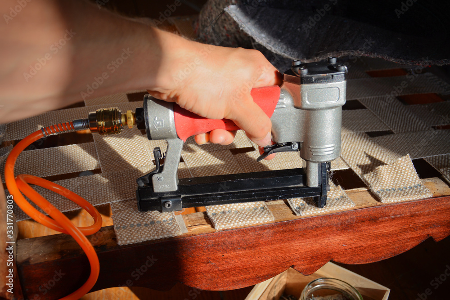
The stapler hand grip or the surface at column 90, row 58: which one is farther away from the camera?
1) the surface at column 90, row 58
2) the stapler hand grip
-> 2
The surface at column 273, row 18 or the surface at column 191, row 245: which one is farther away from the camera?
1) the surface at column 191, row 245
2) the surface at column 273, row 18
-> 2
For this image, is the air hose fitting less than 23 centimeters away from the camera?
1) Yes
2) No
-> 2
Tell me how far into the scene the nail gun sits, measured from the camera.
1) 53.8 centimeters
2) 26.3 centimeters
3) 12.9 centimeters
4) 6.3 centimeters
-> 1
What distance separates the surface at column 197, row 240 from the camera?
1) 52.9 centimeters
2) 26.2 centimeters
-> 1
